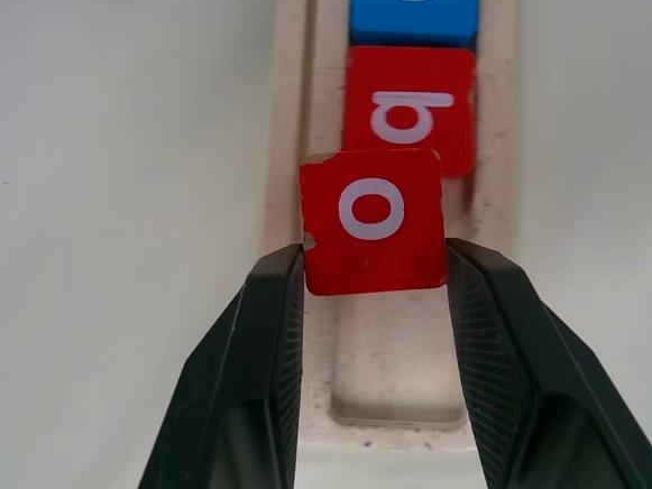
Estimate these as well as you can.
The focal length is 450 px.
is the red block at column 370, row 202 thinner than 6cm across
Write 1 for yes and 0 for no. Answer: 1
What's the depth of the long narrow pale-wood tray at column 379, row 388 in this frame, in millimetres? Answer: 111
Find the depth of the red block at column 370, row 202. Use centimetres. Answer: 9.6
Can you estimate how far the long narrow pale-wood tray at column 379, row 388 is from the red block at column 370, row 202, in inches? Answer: 1.9
